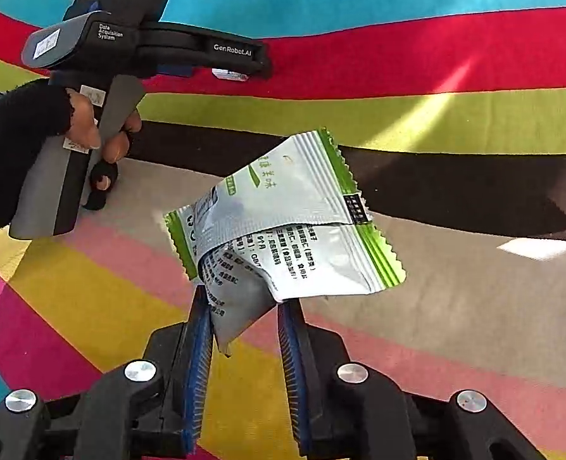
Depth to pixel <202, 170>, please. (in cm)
~24.1cm
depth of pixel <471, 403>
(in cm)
~7.1cm
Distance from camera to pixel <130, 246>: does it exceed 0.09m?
Yes
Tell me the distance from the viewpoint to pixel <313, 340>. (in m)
~0.096m
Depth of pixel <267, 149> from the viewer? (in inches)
~9.4in
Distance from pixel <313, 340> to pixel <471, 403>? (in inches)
~1.7in
